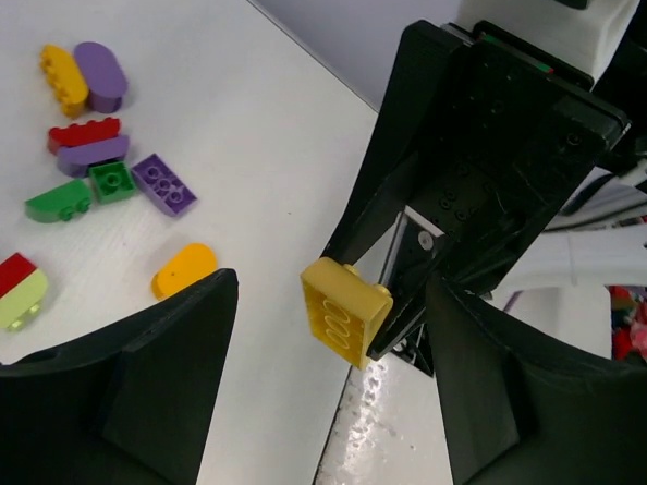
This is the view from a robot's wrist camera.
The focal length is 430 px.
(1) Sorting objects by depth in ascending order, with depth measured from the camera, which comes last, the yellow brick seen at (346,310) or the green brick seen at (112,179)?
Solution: The green brick.
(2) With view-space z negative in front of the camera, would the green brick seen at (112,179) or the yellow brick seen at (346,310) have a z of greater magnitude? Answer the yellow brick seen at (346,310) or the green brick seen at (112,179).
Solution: The green brick.
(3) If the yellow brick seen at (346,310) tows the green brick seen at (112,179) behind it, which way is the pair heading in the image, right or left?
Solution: Right.
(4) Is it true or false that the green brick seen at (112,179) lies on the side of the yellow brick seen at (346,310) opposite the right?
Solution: True.
